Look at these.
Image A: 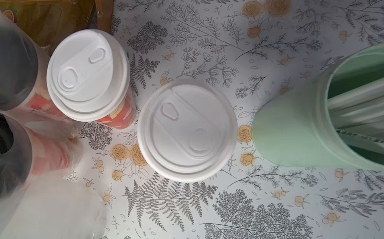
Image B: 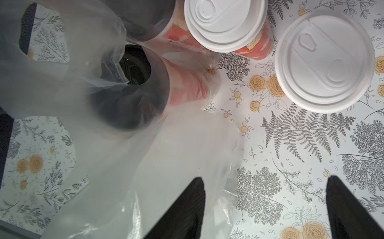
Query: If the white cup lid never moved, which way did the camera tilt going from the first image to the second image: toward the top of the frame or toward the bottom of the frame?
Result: toward the bottom of the frame
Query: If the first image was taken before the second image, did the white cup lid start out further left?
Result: yes
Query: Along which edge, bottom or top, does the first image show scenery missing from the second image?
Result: top
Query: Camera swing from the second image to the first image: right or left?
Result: right
